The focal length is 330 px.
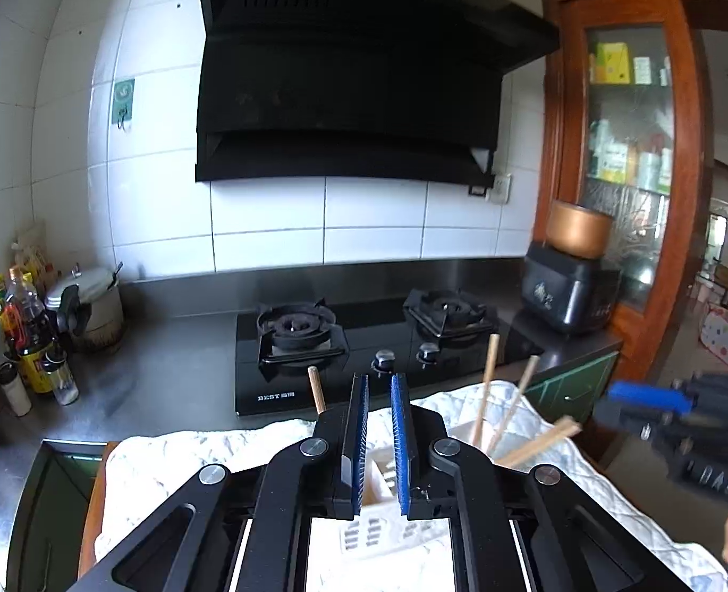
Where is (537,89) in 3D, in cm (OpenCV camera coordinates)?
(67.1, -82.1, 96.8)

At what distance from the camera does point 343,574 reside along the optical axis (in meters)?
0.266

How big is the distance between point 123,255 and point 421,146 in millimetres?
943

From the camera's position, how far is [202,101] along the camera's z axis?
0.627 meters

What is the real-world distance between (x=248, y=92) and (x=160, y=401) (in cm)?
72.1

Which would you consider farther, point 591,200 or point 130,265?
point 591,200

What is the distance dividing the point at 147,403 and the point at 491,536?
2.219 feet

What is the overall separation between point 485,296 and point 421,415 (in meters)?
1.090

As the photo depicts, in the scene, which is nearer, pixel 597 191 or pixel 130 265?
pixel 130 265

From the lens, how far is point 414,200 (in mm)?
1002

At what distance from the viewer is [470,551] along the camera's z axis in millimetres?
45

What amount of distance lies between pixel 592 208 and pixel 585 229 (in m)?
0.336

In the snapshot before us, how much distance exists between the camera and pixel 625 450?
0.963m

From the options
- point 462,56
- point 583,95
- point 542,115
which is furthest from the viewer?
point 542,115

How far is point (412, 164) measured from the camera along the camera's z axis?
888 mm

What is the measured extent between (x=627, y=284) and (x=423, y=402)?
896 millimetres

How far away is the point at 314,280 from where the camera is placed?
97.3 cm

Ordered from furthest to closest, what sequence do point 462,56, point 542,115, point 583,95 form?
point 542,115 → point 583,95 → point 462,56

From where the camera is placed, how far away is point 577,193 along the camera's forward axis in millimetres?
997

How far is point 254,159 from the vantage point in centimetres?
75.6

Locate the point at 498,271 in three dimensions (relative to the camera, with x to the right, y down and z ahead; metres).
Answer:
(0.512, -0.095, 1.180)

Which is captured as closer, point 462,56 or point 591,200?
point 462,56

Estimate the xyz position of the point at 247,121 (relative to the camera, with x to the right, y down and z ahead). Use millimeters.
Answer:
(-289, -427, 686)
